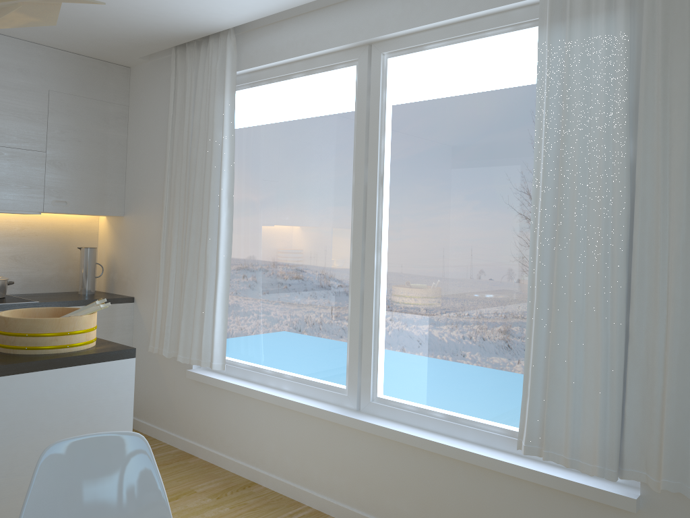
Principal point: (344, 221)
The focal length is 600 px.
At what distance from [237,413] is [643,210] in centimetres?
257

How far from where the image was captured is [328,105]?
3362mm

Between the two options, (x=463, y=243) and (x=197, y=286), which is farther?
(x=197, y=286)

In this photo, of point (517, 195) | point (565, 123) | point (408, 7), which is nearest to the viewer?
point (565, 123)

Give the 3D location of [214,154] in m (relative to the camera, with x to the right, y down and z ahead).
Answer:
(-0.82, -0.42, 3.75)

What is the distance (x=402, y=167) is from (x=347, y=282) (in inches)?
27.3

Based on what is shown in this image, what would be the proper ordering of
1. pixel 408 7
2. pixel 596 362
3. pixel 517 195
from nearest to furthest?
pixel 596 362 < pixel 517 195 < pixel 408 7

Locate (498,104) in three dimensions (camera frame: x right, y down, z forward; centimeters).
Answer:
(69, -52, 268)

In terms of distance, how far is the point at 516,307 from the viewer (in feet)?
8.48

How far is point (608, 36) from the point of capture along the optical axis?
2220mm

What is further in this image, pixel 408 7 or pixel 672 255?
pixel 408 7

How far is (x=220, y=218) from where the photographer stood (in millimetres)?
3681

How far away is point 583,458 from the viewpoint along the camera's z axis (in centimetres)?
216

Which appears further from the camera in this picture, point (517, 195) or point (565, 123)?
point (517, 195)

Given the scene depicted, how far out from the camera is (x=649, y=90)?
213 cm

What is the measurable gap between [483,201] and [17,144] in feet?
10.3

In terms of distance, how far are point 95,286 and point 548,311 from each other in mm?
3750

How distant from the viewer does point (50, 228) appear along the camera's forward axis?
4.55 meters

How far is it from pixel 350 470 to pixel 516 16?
2314 mm

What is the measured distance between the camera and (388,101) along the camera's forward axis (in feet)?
10.1

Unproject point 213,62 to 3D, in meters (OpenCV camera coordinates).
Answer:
(-0.84, -1.01, 3.81)

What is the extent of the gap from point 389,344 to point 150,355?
81.2 inches

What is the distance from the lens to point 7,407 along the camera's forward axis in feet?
6.92
